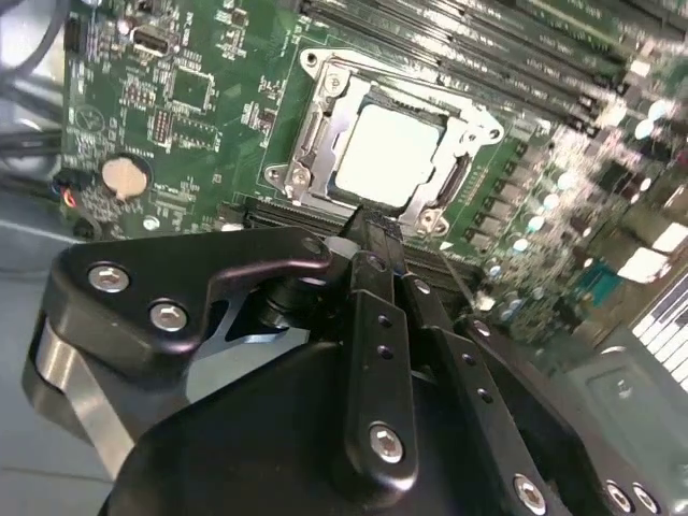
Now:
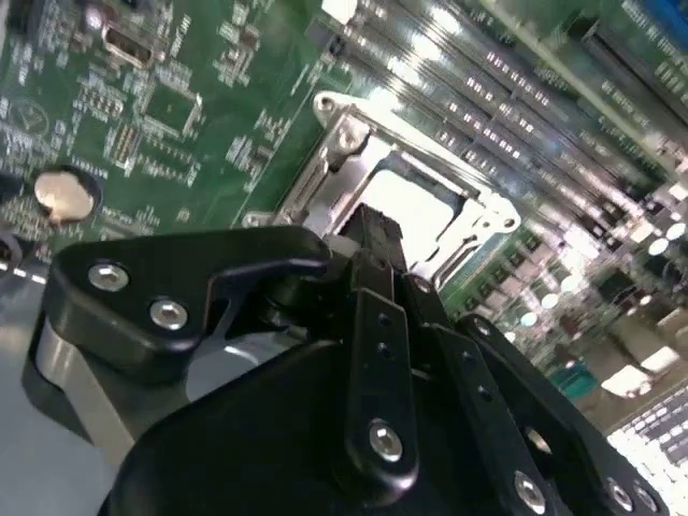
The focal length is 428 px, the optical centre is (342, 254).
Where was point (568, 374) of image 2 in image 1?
[592, 277]
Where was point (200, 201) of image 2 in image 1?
[227, 164]
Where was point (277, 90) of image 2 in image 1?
[270, 56]
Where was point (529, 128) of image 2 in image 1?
[491, 42]
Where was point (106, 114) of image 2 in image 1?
[144, 104]
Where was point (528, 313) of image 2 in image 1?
[534, 217]
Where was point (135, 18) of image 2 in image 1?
[152, 21]
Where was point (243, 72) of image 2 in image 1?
[240, 46]
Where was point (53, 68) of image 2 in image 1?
[101, 75]
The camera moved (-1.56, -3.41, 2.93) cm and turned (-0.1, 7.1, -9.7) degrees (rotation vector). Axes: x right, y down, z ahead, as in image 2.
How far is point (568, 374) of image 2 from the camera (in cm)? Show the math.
Match in image 1: (592, 277)
Lens distortion: small
Without the rotation = (592, 277) rotated by (0.1, -7.1, 9.7) degrees = (519, 310)
Shift in y = 310 - 374 = -64 px
Pixels from centre = 310 - 254 = 56 px
Depth = (focal length × move down - pixels from centre × move ahead) / shift = (428 × (-3.41) - 56 × 2.93) / (-64) = (-1459.48 - 164.08) / (-64) = -1623.56 / (-64) = 25.4 cm
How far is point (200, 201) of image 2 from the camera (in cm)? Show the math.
Match in image 1: (227, 164)
Lens distortion: small
Without the rotation = (227, 164) rotated by (0.1, -7.1, 9.7) degrees = (186, 136)
Shift in y = 136 - 201 = -65 px
Pixels from centre = 136 - 254 = -118 px
Depth = (focal length × move down - pixels from centre × move ahead) / shift = (428 × (-3.41) - (-118) × 2.93) / (-65) = (-1459.48 - (-345.74)) / (-65) = -1113.74 / (-65) = 17.1 cm
